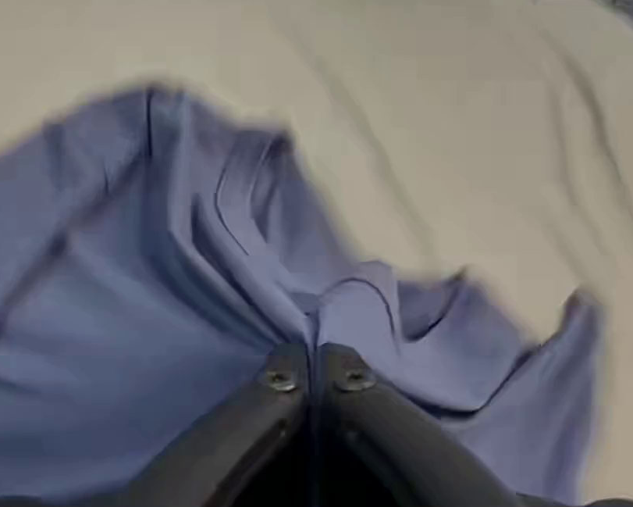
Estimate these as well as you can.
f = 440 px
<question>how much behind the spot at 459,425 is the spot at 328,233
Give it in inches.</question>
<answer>1.3 in</answer>
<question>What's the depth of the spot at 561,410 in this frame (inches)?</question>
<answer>8.2 in</answer>
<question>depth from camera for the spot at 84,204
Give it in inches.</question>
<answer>7.1 in</answer>
